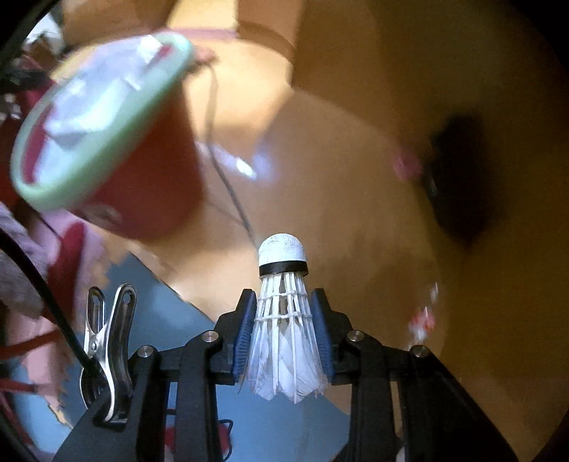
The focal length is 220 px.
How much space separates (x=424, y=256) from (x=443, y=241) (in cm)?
5.0

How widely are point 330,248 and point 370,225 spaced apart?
0.060 m

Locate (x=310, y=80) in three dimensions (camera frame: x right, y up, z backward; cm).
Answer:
(4.6, 23.3, -26.7)

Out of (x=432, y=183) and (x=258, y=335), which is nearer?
(x=258, y=335)

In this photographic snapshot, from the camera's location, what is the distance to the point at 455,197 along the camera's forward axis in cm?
21.4

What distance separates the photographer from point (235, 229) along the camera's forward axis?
0.348 metres

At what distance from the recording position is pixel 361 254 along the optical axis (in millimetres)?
229

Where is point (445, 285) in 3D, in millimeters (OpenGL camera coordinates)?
(226, -70, -228)

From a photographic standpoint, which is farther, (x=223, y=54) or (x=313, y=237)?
(x=223, y=54)

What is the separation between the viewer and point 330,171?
0.255 m

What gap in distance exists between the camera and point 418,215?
0.252 metres

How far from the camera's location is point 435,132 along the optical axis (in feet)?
0.700

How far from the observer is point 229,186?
1.211ft

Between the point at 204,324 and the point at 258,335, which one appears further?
the point at 204,324

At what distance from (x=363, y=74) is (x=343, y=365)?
0.308 meters

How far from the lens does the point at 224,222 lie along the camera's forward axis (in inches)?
13.75

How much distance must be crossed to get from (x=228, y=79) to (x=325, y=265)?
0.546m

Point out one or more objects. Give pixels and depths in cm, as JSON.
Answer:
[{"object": "shuttlecock", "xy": [283, 306], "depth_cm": 9.7}]
